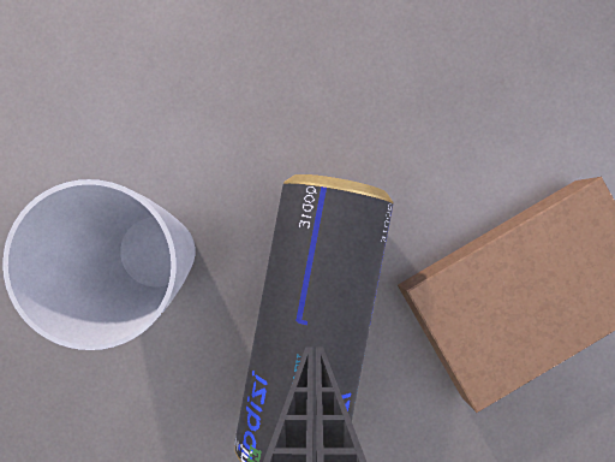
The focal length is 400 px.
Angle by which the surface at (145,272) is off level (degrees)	0 deg
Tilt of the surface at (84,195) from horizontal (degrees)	83 deg
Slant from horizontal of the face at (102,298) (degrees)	81 deg
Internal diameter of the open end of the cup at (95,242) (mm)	57 mm
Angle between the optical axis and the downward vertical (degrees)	2 deg
